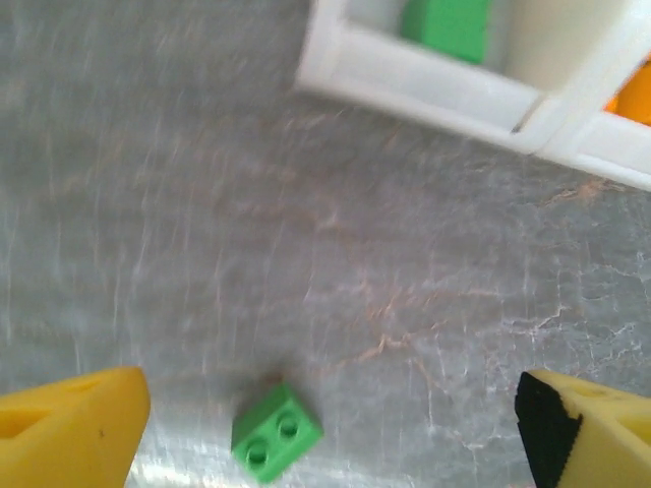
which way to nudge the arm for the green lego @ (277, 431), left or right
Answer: left
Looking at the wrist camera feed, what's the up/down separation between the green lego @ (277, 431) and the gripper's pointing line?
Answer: 68 mm down
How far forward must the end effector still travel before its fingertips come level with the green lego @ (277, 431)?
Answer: approximately 44 mm
